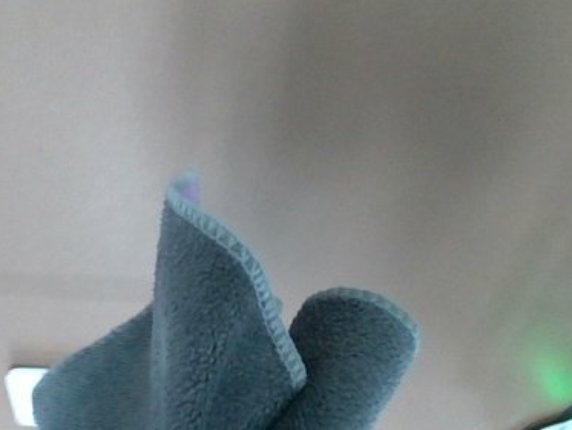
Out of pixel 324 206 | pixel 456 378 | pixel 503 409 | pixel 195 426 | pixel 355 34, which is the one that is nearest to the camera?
pixel 195 426

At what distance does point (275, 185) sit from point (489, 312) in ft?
0.98

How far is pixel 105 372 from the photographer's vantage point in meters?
0.17

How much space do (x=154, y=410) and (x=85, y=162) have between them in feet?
1.32

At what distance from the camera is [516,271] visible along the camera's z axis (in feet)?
2.11

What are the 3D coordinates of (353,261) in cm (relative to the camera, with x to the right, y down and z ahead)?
(6.7, 4.8, 61.4)

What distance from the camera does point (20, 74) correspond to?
0.46m

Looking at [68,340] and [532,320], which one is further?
[532,320]

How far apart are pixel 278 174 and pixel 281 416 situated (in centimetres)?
39.7

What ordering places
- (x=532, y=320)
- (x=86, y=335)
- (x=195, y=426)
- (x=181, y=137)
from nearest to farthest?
(x=195, y=426) < (x=181, y=137) < (x=86, y=335) < (x=532, y=320)

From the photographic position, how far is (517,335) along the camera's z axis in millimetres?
703

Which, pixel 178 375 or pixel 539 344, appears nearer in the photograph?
pixel 178 375

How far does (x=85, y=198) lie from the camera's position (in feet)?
1.76

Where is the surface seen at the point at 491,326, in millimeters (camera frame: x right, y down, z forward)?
(231, 127, 691)

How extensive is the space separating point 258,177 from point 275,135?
0.04 metres

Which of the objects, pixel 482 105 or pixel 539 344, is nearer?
pixel 482 105

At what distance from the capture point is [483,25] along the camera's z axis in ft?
1.60

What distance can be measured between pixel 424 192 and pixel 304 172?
0.381 feet

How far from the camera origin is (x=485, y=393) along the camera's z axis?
2.510 ft

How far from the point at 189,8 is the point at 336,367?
359 mm

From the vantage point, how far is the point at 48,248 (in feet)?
1.85

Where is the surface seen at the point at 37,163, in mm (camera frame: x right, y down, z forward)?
(-221, -46, 511)

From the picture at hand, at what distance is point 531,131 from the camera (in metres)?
0.55
